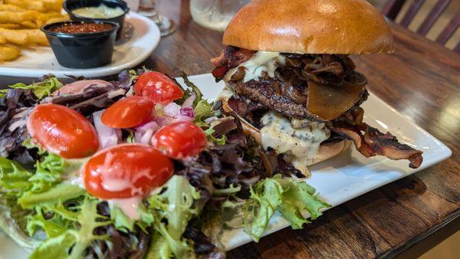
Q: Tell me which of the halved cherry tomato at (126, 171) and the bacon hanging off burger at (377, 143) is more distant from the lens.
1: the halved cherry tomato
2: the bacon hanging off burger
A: 2
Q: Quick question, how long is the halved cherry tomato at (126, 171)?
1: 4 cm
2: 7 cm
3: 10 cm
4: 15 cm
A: 1
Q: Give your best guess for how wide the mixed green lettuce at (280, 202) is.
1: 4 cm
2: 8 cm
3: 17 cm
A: 1
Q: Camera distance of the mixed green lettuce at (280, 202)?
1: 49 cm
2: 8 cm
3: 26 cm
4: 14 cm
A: 3
